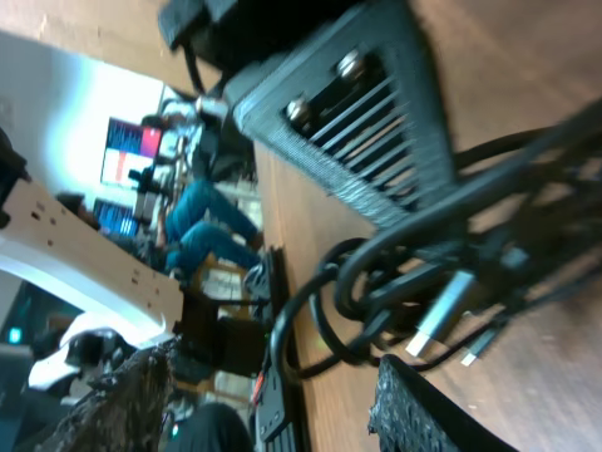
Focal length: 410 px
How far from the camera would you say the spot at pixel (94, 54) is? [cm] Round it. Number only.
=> 75
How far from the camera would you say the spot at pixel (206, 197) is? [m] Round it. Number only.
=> 2.21
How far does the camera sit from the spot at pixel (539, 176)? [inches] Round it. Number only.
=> 5
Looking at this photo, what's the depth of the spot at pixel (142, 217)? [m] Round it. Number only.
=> 2.54
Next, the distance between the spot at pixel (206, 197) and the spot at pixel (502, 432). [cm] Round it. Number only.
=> 210
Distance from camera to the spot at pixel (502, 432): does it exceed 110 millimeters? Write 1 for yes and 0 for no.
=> 1
